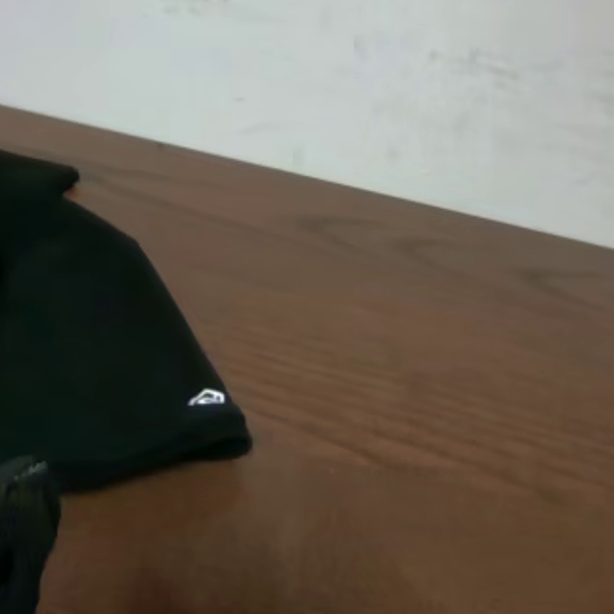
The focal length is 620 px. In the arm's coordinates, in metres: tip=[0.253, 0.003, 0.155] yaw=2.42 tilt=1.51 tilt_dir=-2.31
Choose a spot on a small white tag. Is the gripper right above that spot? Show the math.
Small white tag: pixel (211, 396)
Going straight down, the gripper lands: below the image
Error right in the image ≈ -0.038 m
Error up in the image ≈ 0.174 m
Image right, in the arm's axes = (cos(yaw), sin(yaw)) = (cos(2.42), sin(2.42)) = (-0.751, 0.661)
Image up, in the arm's axes = (-sin(yaw), cos(yaw)) = (-0.661, -0.751)
Move = error right × image right + error up × image up = -0.038 × (-0.751, 0.661) + 0.174 × (-0.661, -0.751) = (-0.086, -0.156) m
Target = tip + move = (0.253, 0.003) + (-0.086, -0.156) = (0.167, -0.153) m
Distance to move = √((-0.086)² + (-0.156)²) = 0.178 m
Lined up (within 0.02 m)? 0.178 ≥ 0.02, so no
